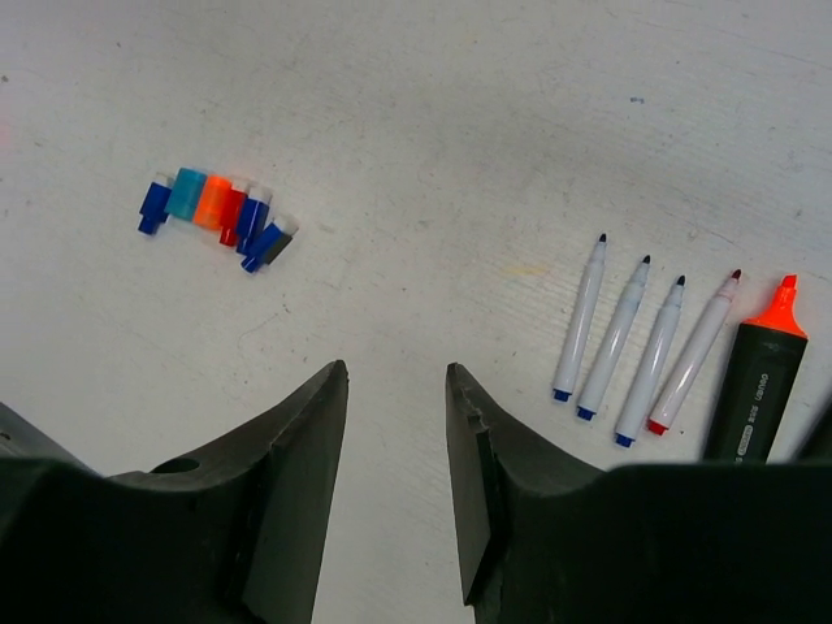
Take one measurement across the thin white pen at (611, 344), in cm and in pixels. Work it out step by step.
True span ~ 8.6 cm
Opposite edges: (583, 417), (646, 256)
Apparent span = sqrt((646 - 583)**2 + (417 - 256)**2) = 173 px
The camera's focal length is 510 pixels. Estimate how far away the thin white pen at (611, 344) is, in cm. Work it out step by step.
Depth = focal length * true span / apparent span = 510 * 8.6 / 173 = 25.4 cm
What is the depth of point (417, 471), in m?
0.278
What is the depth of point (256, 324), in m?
0.311
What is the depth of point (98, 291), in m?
0.345
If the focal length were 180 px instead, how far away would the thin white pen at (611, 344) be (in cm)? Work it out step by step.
Depth = focal length * true span / apparent span = 180 * 8.6 / 173 = 8.9 cm
